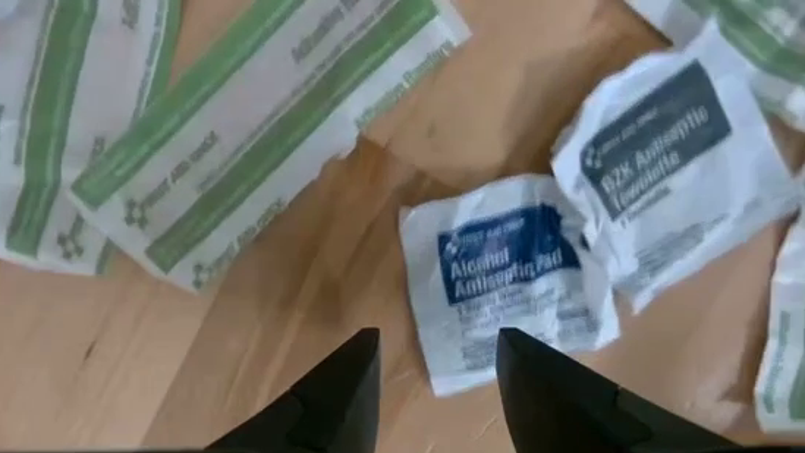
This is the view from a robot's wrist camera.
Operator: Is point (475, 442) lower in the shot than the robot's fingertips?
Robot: yes
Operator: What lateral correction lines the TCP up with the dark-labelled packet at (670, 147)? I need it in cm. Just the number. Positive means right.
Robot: 5.5
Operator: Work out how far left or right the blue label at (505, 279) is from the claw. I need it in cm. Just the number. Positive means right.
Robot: 1.5
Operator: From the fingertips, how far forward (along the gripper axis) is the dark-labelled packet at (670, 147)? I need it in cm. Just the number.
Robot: 2.0
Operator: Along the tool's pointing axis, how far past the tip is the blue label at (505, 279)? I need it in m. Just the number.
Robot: 0.011
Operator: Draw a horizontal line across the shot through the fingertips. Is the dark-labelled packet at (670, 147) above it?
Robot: yes
